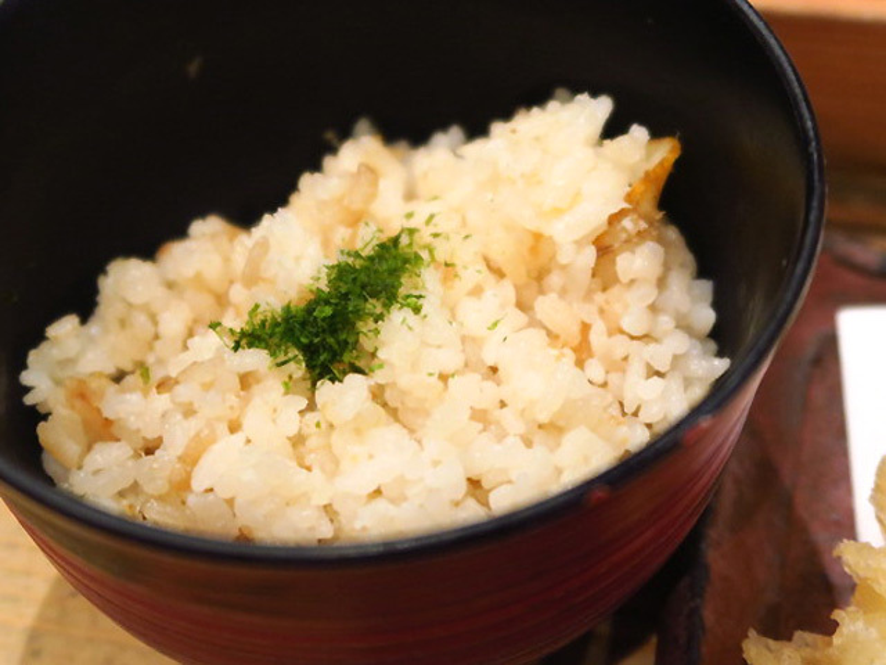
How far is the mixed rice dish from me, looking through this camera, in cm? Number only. 21.5
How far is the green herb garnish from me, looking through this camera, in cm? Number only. 21.7
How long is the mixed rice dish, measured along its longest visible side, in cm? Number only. 9.0
